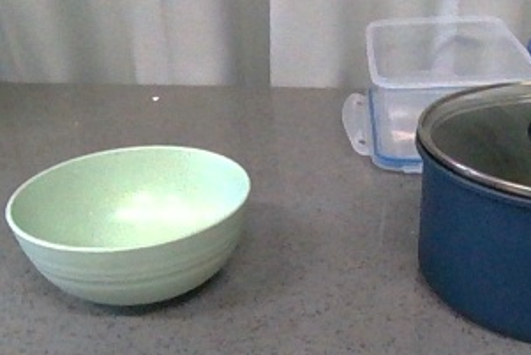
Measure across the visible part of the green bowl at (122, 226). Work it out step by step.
Real span ≈ 11.4 cm
Edges: (17, 240), (243, 212)
Apparent span = √((243 − 17)² + (240 − 212)²) = 228 px
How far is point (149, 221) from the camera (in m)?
0.448
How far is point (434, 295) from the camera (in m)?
0.397
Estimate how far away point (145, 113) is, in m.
0.674
